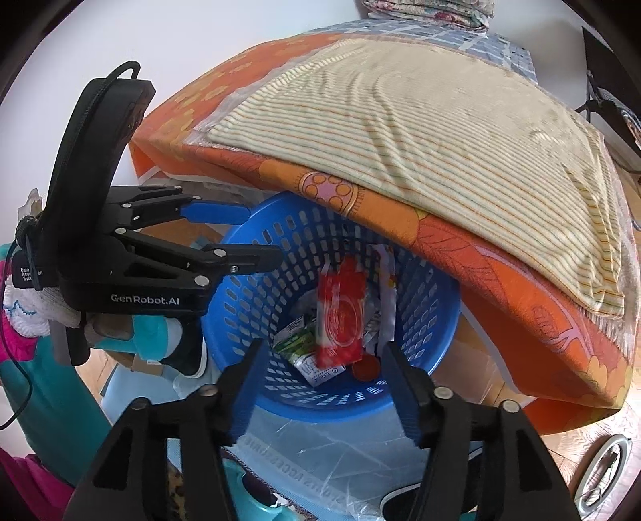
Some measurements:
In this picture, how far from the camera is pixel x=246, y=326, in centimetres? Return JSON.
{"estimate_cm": 29.8}

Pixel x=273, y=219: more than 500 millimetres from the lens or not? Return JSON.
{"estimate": false}

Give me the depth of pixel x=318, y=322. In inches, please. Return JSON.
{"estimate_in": 13.1}

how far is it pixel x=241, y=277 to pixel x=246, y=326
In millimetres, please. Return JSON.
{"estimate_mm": 62}

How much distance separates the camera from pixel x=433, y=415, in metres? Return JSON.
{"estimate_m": 0.066}

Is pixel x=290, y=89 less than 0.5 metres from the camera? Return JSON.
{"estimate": true}

